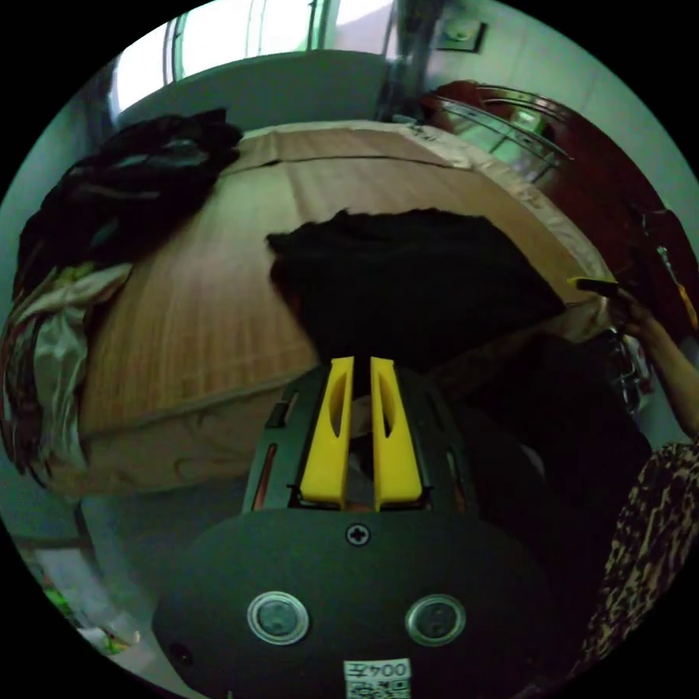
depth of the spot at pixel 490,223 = 42 cm.
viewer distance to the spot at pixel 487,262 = 34 cm.
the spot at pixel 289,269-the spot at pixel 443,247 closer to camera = The spot at pixel 289,269.
